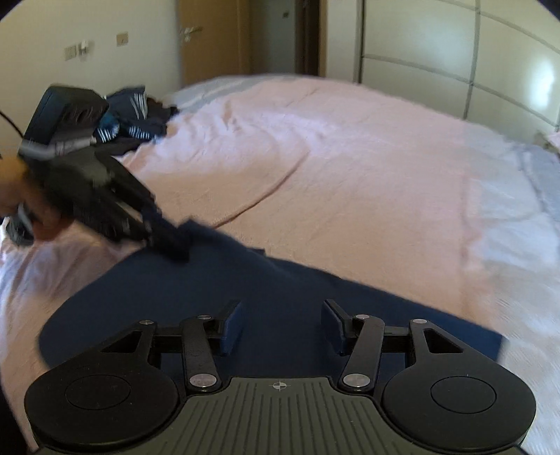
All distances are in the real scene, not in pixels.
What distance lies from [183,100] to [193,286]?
0.831m

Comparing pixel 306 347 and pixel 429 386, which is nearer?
pixel 429 386

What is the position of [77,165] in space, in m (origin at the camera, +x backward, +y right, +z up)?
(-0.154, -0.164, 0.063)

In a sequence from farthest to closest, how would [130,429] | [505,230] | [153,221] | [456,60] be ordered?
[456,60] → [505,230] → [153,221] → [130,429]

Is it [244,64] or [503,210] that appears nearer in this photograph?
[503,210]

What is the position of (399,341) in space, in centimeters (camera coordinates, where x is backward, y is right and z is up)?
(-8.4, 4.3, -3.6)

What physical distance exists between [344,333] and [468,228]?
0.265 metres

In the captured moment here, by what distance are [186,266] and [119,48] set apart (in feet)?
6.050

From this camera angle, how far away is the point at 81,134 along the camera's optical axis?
6.94 inches

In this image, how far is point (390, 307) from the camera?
147 millimetres

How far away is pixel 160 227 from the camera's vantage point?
18.1 centimetres

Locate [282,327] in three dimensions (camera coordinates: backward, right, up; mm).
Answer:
(-139, 0, -47)

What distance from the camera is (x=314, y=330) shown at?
13.7cm

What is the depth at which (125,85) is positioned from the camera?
1264mm

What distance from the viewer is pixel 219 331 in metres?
0.092

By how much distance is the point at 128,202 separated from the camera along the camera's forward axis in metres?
0.191

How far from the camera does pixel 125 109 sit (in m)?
0.557

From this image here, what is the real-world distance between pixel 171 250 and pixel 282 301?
8.9 centimetres

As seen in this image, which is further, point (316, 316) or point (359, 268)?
point (359, 268)

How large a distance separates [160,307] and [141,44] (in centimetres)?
193.6

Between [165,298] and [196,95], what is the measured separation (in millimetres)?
861

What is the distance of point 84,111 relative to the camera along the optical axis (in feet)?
0.531

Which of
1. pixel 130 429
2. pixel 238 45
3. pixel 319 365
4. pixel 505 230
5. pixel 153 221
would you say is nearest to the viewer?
pixel 130 429
